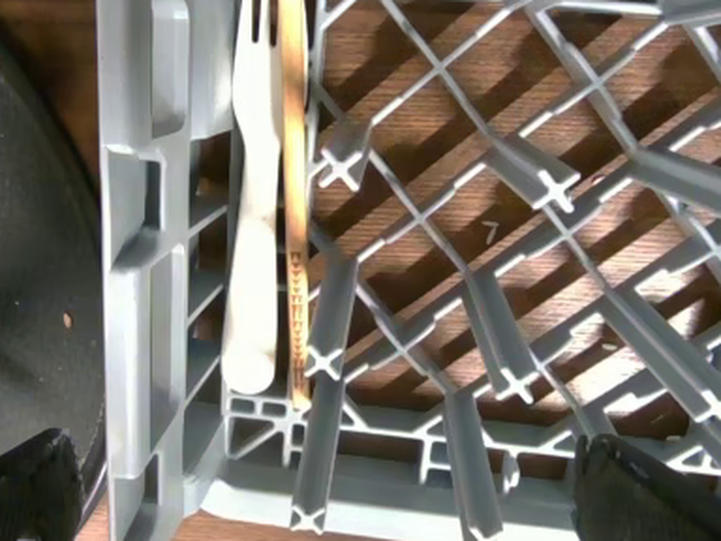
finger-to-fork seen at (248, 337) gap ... 6 inches
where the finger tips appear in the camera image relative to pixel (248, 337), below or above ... below
